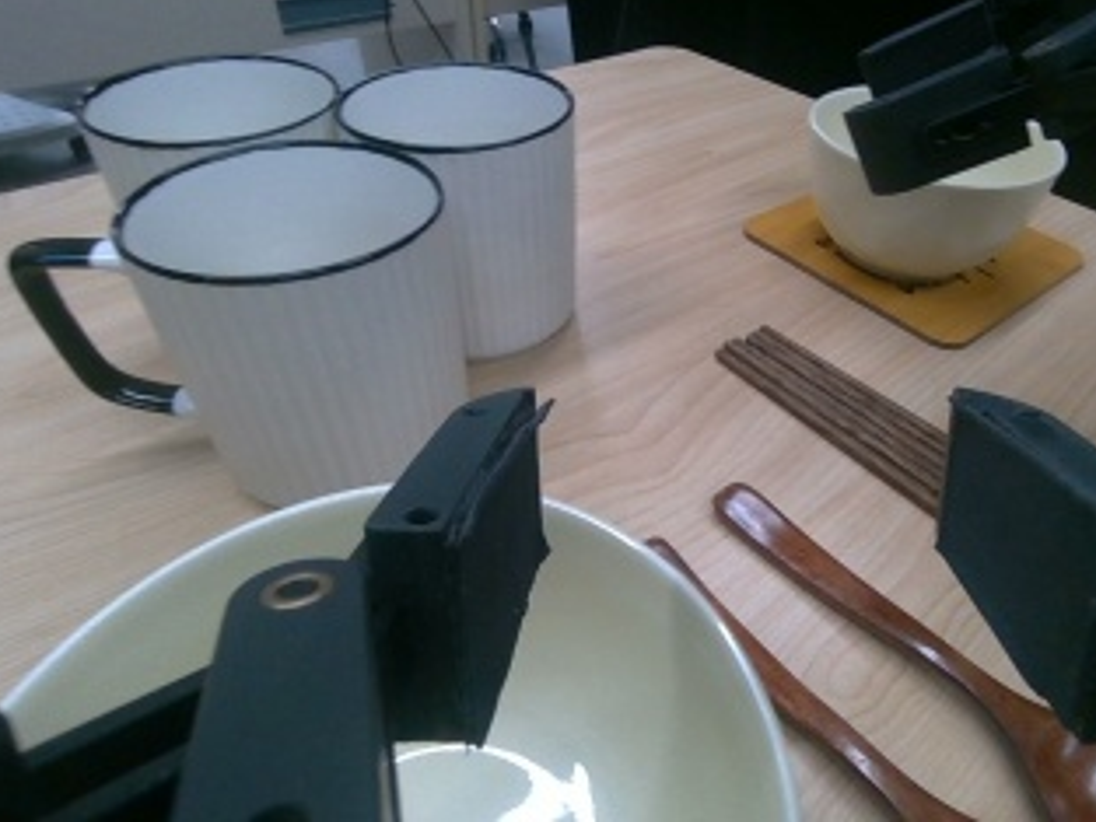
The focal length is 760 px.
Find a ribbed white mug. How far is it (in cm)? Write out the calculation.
Position in the image: (477, 117)
Edge pixels: (431, 68), (570, 315)
Apparent size = sqrt((570 - 431)^2 + (315 - 68)^2) = 283 px
Actual size ≈ 11.5 cm
Distance from the camera = focal length * actual size / apparent size = 760 * 11.5 / 283 = 30.9 cm
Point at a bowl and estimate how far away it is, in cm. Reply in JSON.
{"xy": [632, 729], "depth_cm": 15.7}
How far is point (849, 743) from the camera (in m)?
0.197
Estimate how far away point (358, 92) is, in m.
0.287
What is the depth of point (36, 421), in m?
0.278
